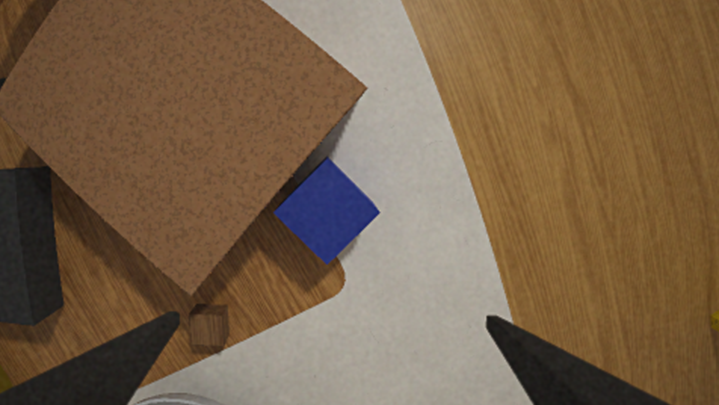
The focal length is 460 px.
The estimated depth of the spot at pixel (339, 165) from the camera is 35.5 centimeters.
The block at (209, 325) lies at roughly 33.8 centimeters from the camera.
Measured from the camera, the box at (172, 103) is 26.3 centimeters away.
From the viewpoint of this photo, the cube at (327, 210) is 30.8 centimeters away.
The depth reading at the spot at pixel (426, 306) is 37.6 centimeters.
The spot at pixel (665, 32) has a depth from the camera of 101.6 centimeters.
